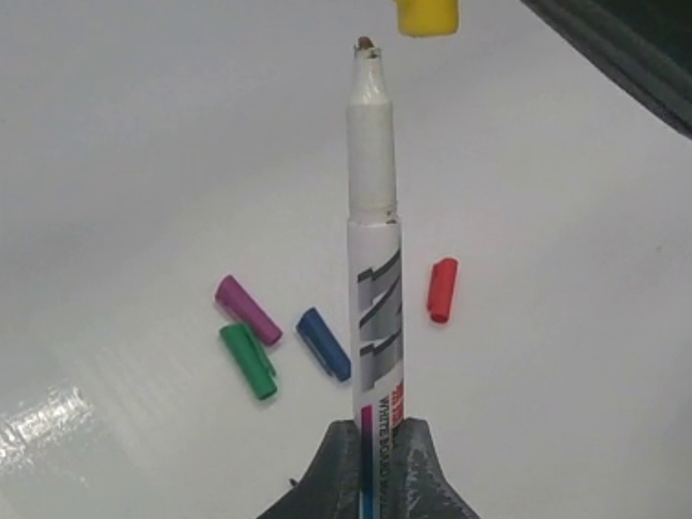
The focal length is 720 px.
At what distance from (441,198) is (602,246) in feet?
0.408

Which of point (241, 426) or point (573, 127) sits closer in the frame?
point (241, 426)

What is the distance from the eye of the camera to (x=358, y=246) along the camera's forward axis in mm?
128

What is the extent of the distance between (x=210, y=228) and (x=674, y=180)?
1.234ft

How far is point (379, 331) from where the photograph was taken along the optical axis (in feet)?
0.427

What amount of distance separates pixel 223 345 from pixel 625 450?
0.786 feet

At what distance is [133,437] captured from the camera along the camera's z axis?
12.86 inches

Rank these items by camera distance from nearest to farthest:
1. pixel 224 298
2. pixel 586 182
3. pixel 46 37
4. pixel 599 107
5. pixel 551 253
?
pixel 224 298 < pixel 46 37 < pixel 551 253 < pixel 586 182 < pixel 599 107

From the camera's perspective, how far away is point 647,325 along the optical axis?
0.462 metres

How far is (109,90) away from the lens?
432mm

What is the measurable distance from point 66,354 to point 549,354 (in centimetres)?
26.6

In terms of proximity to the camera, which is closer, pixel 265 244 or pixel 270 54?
pixel 265 244

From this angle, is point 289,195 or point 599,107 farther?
point 599,107

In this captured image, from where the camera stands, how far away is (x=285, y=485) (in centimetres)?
33.3

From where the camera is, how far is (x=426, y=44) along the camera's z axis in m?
0.548

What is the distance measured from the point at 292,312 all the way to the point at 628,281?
0.797 ft

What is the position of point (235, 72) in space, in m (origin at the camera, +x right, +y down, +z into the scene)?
(-0.068, -0.117, 0.471)

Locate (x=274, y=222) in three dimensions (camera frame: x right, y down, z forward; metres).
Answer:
(-0.040, -0.020, 0.416)

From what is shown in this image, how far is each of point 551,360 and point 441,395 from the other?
8.2 centimetres

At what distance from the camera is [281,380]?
14.29 inches

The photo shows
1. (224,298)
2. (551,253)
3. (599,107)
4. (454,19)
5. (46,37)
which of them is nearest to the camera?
(454,19)

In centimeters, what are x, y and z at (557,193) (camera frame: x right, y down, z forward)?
(15.1, -4.7, 50.4)

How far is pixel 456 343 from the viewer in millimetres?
407
